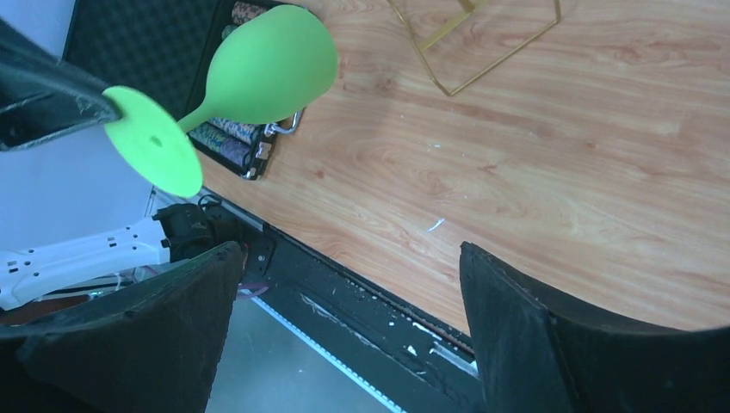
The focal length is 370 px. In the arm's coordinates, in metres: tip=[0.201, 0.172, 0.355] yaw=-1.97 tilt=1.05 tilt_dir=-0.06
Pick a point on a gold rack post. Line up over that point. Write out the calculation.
Gold rack post: pixel (427, 43)
Where the gripper would land: (505, 237)
Error right in the image ≈ -0.090 m
Error up in the image ≈ 0.266 m
Image right, in the arm's axes = (cos(yaw), sin(yaw)) = (cos(-1.97), sin(-1.97)) = (-0.389, -0.921)
Image up, in the arm's axes = (-sin(yaw), cos(yaw)) = (0.921, -0.389)
Move = error right × image right + error up × image up = -0.090 × (-0.389, -0.921) + 0.266 × (0.921, -0.389) = (0.280, -0.021) m
Goal = tip + move = (0.201, 0.172) + (0.280, -0.021) = (0.481, 0.151) m
Distance to move = √(0.280² + (-0.021)²) = 0.281 m
Lined up to begin with (within 0.02 m)? 0.281 ≥ 0.02, so no
